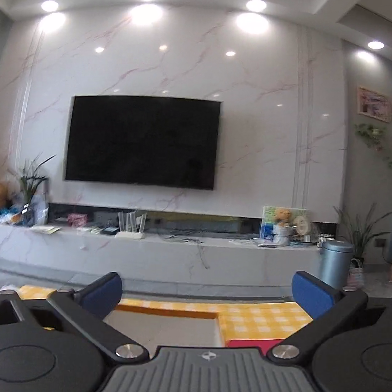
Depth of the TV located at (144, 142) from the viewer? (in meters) ~1.80 m
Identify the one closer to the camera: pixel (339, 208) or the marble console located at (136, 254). The marble console located at (136, 254)
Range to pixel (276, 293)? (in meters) ~1.63 m
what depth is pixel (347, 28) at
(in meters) ~1.68 m
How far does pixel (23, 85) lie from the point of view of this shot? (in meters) ~1.80 m
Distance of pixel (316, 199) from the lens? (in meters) ~1.98 m
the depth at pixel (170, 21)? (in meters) ~1.83 m
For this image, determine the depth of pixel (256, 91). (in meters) ~1.90 m
